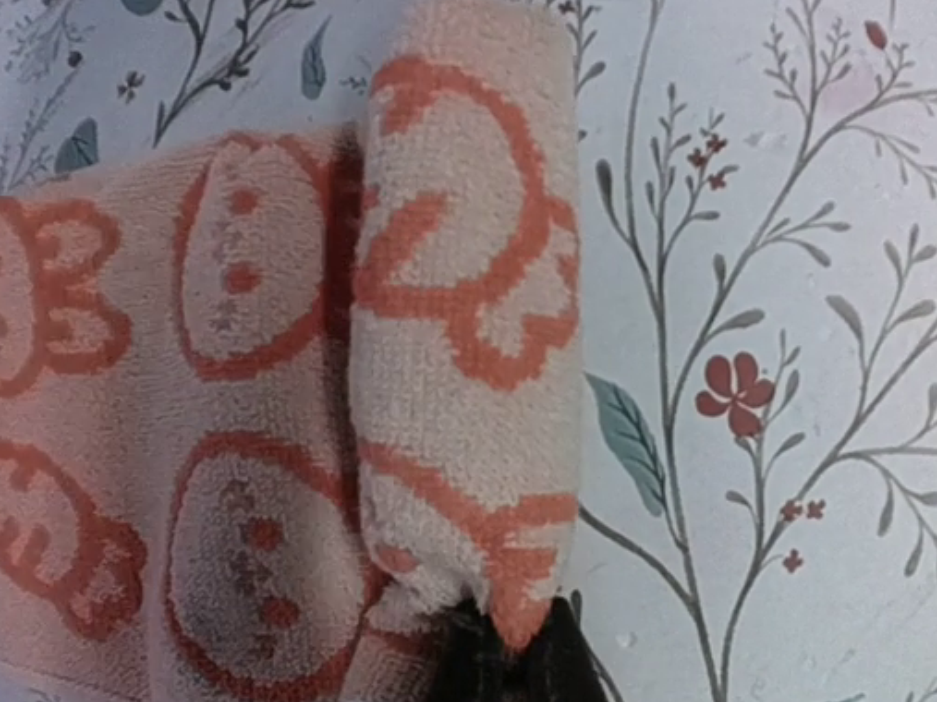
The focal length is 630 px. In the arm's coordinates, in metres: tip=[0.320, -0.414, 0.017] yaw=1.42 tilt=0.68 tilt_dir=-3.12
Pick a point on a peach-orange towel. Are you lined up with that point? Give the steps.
Peach-orange towel: pixel (254, 423)
Spot straight below the gripper: (516, 623)
Gap right in the image ≈ -0.046 m
Gap up in the image ≈ 0.032 m
Image right, in the arm's axes = (cos(yaw), sin(yaw)) = (cos(1.42), sin(1.42)) = (0.150, 0.989)
Image up, in the arm's axes = (-sin(yaw), cos(yaw)) = (-0.989, 0.150)
Move = gap right · image right + gap up · image up = -0.046 · (0.150, 0.989) + 0.032 · (-0.989, 0.150) = (-0.039, -0.041) m
New position = tip + move = (0.320, -0.414) + (-0.039, -0.041) = (0.281, -0.455) m
Length of the move = √((-0.039)² + (-0.041)²) = 0.057 m
Lined up (within 0.02 m)? 0.057 ≥ 0.02, so no
